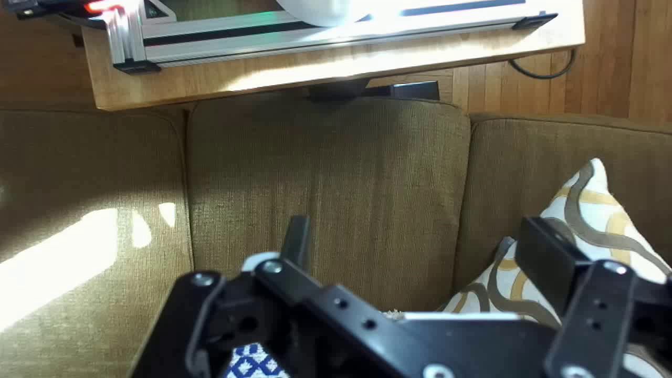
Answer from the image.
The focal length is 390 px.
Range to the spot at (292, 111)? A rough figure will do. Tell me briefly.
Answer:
0.72 m, roughly.
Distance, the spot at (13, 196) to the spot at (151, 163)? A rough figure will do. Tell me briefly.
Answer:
About 0.26 m.
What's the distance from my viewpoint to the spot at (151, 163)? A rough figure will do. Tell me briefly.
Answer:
Approximately 0.72 m.
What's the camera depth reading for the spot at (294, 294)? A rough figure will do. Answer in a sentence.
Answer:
It's roughly 0.10 m from the lens.
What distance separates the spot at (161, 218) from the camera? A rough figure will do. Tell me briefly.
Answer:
Maybe 0.73 m.
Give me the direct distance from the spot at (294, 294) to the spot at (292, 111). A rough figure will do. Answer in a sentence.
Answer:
That's roughly 0.64 m.
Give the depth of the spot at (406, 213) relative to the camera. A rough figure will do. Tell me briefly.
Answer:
Somewhere near 0.75 m.
